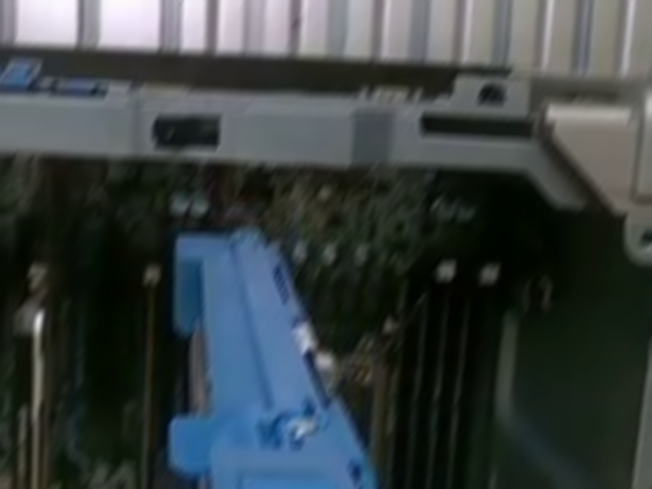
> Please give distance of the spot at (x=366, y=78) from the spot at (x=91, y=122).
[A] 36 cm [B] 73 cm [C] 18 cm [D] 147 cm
C
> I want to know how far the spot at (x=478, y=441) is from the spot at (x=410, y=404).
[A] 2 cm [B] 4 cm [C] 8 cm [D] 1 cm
B
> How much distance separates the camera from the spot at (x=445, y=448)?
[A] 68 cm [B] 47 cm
B
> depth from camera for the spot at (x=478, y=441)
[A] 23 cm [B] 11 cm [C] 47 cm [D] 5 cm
C
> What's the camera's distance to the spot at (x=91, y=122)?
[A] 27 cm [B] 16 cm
A
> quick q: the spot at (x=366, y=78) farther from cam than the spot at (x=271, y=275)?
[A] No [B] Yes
B
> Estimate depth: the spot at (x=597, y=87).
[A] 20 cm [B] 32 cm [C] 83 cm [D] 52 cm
B
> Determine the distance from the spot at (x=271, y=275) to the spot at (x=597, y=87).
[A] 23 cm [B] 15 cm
B
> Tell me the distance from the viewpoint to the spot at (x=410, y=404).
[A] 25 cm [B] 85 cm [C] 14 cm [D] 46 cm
D
